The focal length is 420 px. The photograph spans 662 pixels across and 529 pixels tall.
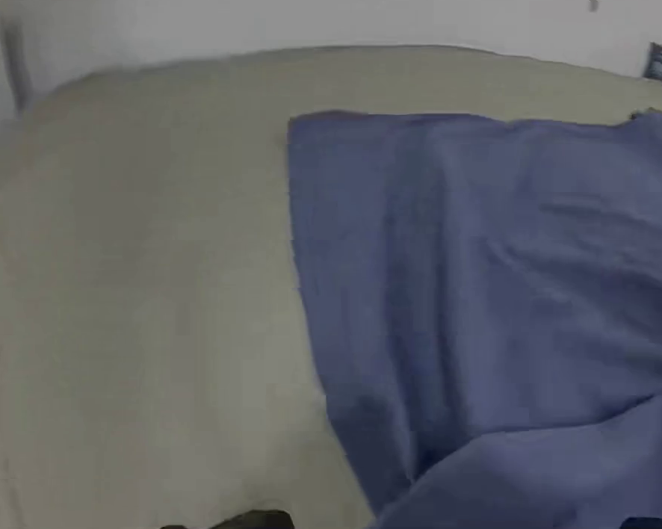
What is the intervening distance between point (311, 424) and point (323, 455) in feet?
0.057

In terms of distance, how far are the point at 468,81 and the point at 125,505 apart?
71.9 cm

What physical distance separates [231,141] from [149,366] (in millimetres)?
297

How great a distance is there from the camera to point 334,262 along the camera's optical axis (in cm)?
28.2

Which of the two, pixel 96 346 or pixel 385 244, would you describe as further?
pixel 385 244

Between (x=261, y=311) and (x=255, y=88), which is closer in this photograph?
(x=261, y=311)

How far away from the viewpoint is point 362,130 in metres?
0.433

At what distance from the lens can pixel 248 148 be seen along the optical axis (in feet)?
1.444

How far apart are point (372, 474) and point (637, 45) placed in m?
1.353

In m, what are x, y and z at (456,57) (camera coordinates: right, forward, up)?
(0.239, 0.835, 0.457)

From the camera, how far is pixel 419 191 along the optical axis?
1.096 ft

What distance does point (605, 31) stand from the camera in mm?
918

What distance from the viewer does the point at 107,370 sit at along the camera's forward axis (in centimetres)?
23.2

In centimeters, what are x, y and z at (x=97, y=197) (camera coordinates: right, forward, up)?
(-23.8, 39.7, 7.3)

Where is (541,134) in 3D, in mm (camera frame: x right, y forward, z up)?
(222, 420, 154)

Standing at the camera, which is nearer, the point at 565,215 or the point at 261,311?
the point at 261,311

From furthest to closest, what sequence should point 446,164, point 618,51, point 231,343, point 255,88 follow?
1. point 618,51
2. point 255,88
3. point 446,164
4. point 231,343

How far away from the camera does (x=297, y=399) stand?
0.674 feet

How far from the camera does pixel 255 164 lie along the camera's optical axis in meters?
0.406

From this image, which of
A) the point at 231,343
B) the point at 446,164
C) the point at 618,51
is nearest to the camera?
the point at 231,343

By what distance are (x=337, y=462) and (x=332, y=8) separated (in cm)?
107.3

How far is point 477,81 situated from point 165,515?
72.5cm

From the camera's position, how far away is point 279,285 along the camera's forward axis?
27.1cm
